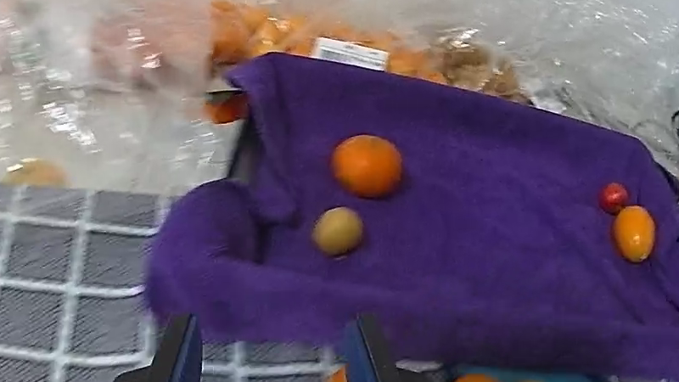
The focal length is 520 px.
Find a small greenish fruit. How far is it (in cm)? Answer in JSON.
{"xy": [337, 231], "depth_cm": 27.0}
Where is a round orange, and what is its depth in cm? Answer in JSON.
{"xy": [367, 165], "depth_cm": 30.2}
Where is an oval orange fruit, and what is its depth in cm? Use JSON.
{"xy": [634, 233], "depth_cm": 29.4}
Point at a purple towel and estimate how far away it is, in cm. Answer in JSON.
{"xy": [494, 261], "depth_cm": 28.9}
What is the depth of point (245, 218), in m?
0.260
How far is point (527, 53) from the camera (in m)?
0.409
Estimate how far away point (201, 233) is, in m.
0.232
